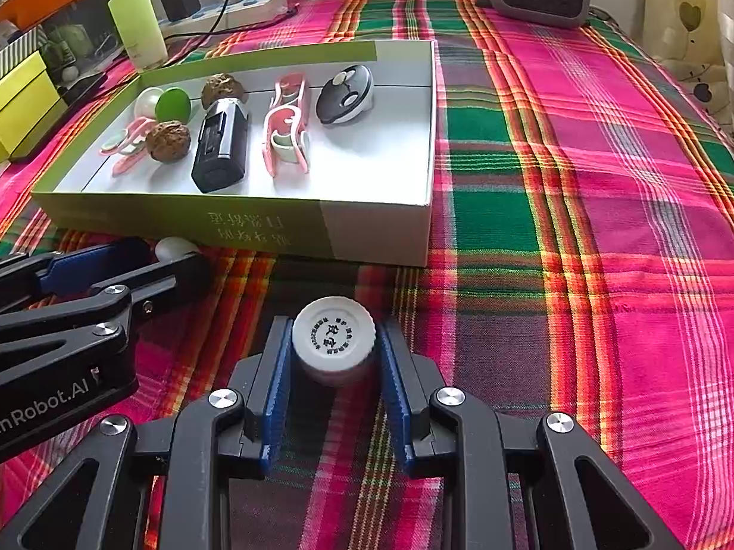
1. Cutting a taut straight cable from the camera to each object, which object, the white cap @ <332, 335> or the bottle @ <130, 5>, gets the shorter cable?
the white cap
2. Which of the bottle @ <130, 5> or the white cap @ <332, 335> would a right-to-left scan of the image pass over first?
the white cap
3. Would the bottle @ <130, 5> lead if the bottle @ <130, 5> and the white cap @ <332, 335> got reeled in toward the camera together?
no
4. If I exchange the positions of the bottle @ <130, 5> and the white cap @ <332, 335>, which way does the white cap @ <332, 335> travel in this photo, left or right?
left
